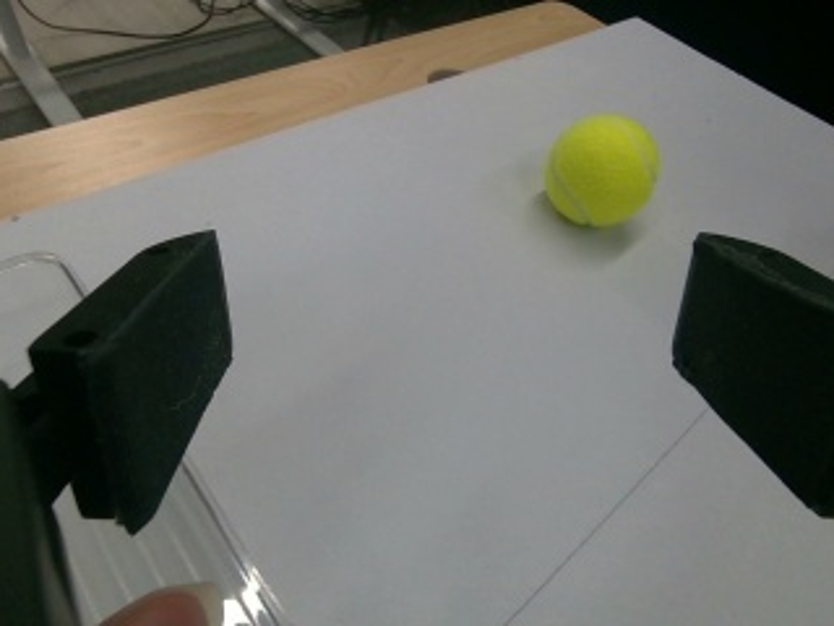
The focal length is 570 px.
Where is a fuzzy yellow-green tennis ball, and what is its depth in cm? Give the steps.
Location: (603, 160)
Edge pixels: (546, 170), (658, 170)
Size in pixels = 658 − 546 = 112 px
Physical size ≈ 6.3 cm
Distance = focal length × physical size / size in pixels = 570 × 6.3 / 112 = 32.1 cm
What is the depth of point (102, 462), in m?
0.070
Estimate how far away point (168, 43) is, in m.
1.693
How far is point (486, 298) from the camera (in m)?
0.306
